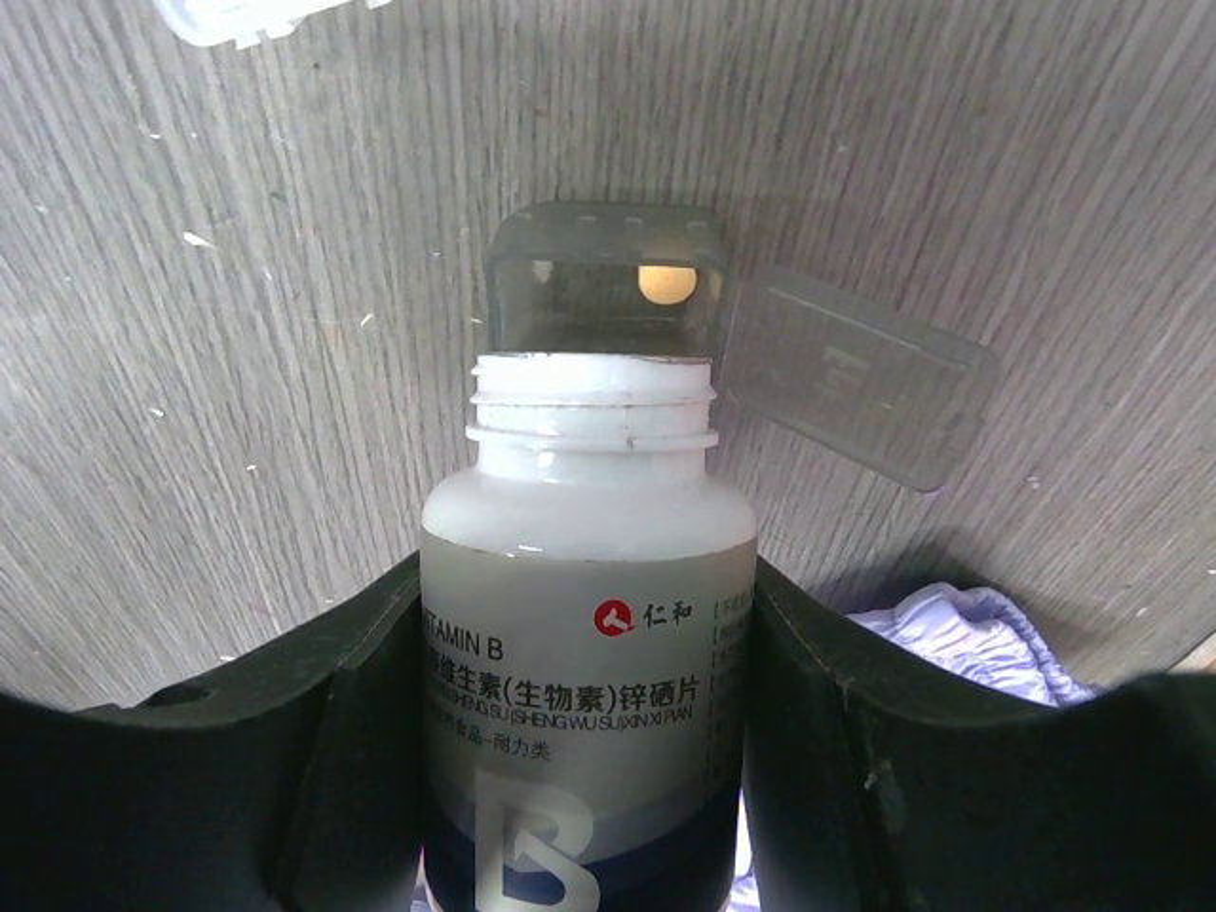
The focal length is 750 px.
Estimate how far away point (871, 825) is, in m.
0.063
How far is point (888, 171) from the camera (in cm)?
12.4
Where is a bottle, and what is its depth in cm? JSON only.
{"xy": [589, 561], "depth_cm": 9.0}
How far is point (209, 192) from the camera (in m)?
0.129
